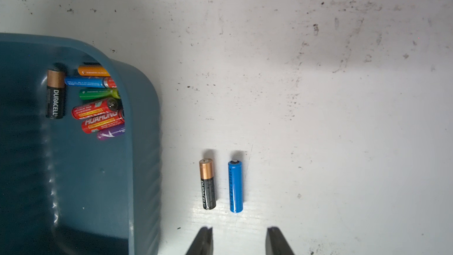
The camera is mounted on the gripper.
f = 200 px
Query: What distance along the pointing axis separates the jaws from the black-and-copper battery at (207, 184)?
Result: The black-and-copper battery at (207, 184) is 9.0 cm ahead.
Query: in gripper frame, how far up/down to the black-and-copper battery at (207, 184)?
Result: The gripper's vertical error to the black-and-copper battery at (207, 184), expressed in its own frame, is 4.9 cm down.
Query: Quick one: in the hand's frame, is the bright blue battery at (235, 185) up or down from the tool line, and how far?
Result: The up/down move of the end effector in its own frame that lines it up with the bright blue battery at (235, 185) is 4.7 cm down.
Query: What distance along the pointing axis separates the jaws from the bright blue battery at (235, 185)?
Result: The bright blue battery at (235, 185) is 8.7 cm ahead.
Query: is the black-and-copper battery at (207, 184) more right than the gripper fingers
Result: nope
